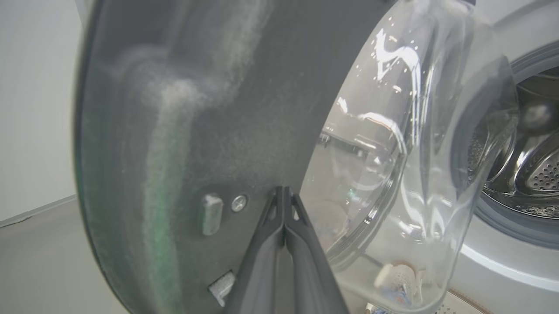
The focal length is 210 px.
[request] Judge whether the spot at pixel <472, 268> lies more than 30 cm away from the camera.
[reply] Yes.
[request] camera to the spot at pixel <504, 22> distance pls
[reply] 29.8 cm, roughly.
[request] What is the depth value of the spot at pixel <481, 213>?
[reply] 40.8 cm, roughly.
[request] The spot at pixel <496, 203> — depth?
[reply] Approximately 40.4 cm.
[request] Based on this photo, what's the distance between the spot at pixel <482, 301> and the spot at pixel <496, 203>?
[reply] Approximately 22.3 cm.
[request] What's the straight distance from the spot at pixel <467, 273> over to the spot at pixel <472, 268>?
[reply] They're about 1.8 cm apart.
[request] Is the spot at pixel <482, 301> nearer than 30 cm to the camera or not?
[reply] No.
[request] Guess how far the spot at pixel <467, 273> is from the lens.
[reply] Somewhere near 44.5 cm.
